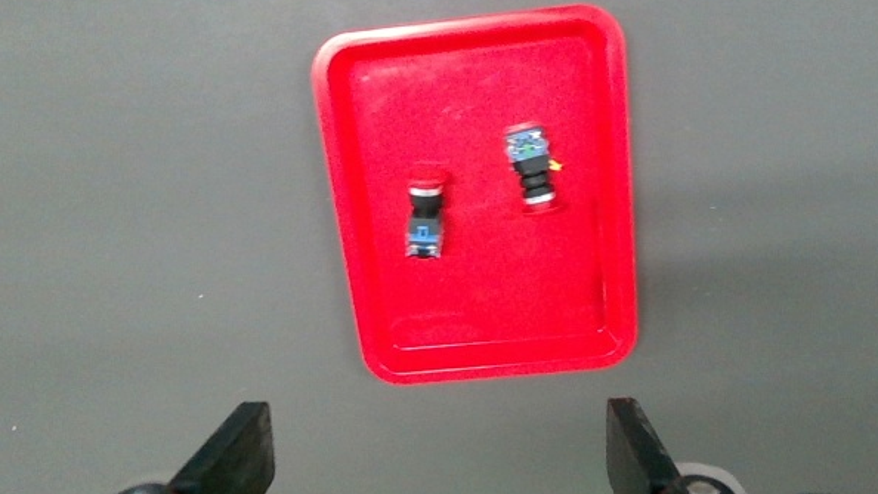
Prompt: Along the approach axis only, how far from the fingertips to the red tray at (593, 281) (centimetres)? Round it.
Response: 39

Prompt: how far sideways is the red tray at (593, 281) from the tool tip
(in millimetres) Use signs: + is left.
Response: -122

